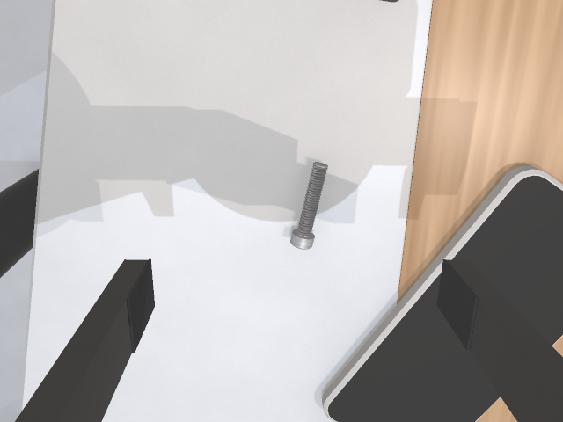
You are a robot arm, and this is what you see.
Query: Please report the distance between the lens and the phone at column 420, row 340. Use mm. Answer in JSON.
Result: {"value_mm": 201}
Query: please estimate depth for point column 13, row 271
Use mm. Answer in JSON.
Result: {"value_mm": 890}
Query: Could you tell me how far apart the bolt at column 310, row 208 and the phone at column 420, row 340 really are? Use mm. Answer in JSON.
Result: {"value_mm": 79}
